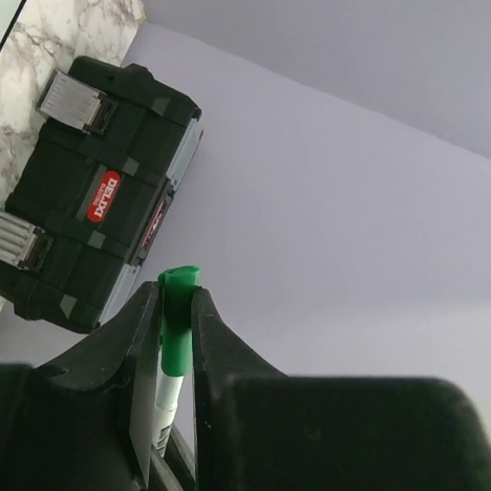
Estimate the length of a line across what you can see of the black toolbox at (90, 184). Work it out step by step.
Actual size ≈ 41.5 cm
Edge pixels: (24, 318), (147, 71)
Apparent size = √((147 - 24)² + (318 - 71)²) = 276 px
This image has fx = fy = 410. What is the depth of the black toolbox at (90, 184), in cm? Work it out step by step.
Distance = focal length × actual size / apparent size = 410 × 41.5 / 276 = 61.6 cm
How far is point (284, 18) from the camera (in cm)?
66.5
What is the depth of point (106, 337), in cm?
9.3
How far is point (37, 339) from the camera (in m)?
0.801
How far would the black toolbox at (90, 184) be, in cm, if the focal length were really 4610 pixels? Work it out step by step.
Distance = focal length × actual size / apparent size = 4610 × 41.5 / 276 = 693.2 cm
